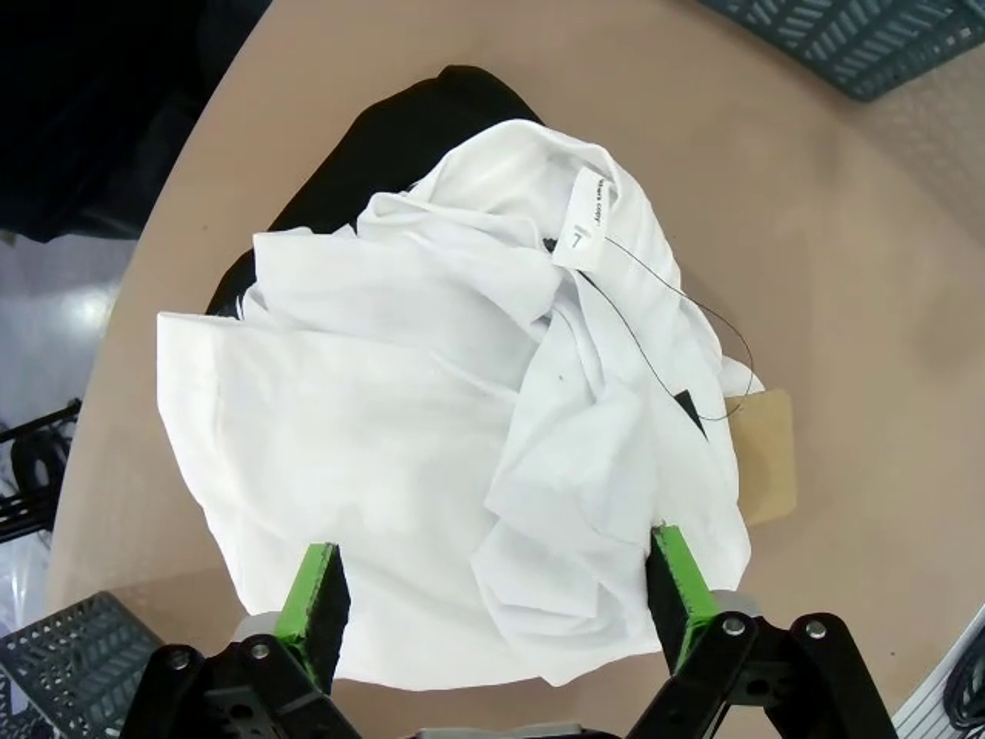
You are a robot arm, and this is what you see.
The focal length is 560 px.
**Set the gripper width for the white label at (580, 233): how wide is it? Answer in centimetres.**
I'd put it at 1.3 cm.

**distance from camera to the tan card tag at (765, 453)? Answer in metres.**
The camera is 0.205 m from the tan card tag at (765, 453).

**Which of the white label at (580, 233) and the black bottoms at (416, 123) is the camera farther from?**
That's the black bottoms.

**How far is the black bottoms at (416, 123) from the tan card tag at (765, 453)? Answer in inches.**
Looks like 8.1 in.

